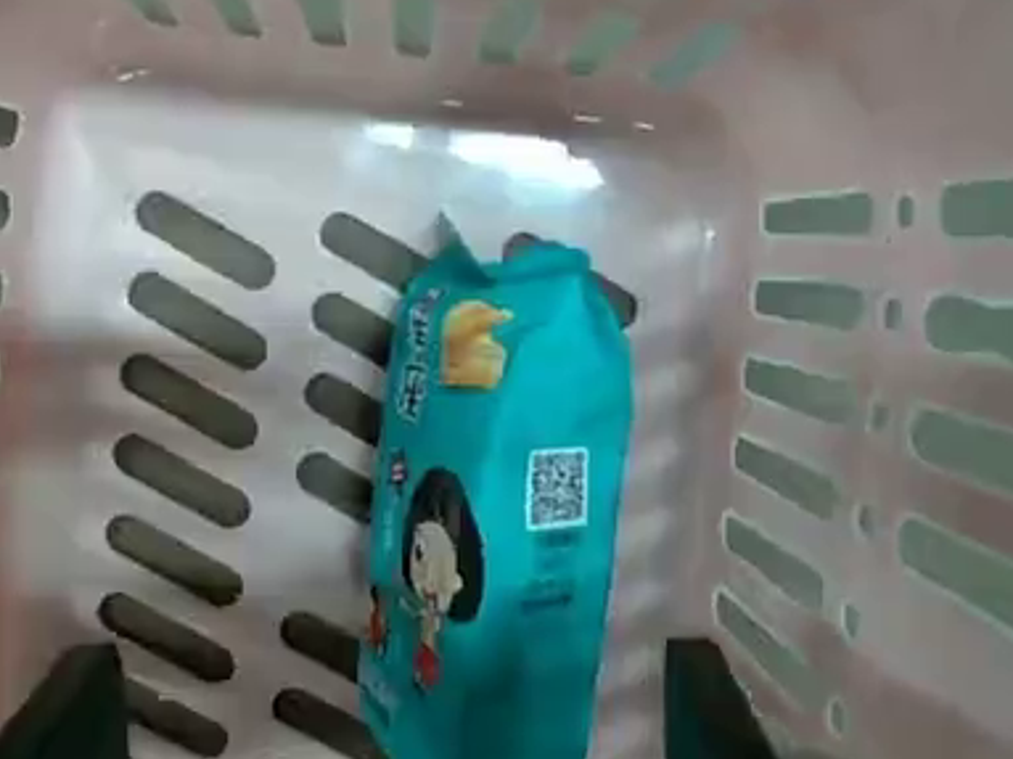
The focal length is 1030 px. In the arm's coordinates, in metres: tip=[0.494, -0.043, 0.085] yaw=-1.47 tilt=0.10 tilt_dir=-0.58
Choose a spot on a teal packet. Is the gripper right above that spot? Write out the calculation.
Teal packet: pixel (495, 532)
Where the gripper would land: (401, 566)
Error right in the image ≈ 0.017 m
Error up in the image ≈ 0.010 m
Image right, in the arm's axes = (cos(yaw), sin(yaw)) = (cos(-1.47), sin(-1.47)) = (0.101, -0.995)
Image up, in the arm's axes = (-sin(yaw), cos(yaw)) = (0.995, 0.101)
Move = error right * image right + error up * image up = 0.017 * (0.101, -0.995) + 0.010 * (0.995, 0.101) = (0.012, -0.016) m
Goal = tip + move = (0.494, -0.043) + (0.012, -0.016) = (0.506, -0.059) m
Length of the move = sqrt(0.012^2 + (-0.016)^2) = 0.02000 m
Lined up (within 0.02 m)? 0.02000 >= 0.02, so no
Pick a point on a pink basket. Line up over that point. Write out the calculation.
Pink basket: pixel (987, 3)
Where the gripper would land: (401, 566)
Error right in the image ≈ 0.073 m
Error up in the image ≈ 0.091 m
Image right, in the arm's axes = (cos(yaw), sin(yaw)) = (cos(-1.47), sin(-1.47)) = (0.101, -0.995)
Image up, in the arm's axes = (-sin(yaw), cos(yaw)) = (0.995, 0.101)
Move = error right * image right + error up * image up = 0.073 * (0.101, -0.995) + 0.091 * (0.995, 0.101) = (0.098, -0.063) m
Goal = tip + move = (0.494, -0.043) + (0.098, -0.063) = (0.592, -0.106) m
Length of the move = sqrt(0.098^2 + (-0.063)^2) = 0.117 m
Lined up before moving (within 0.02 m)? 0.117 >= 0.02, so no
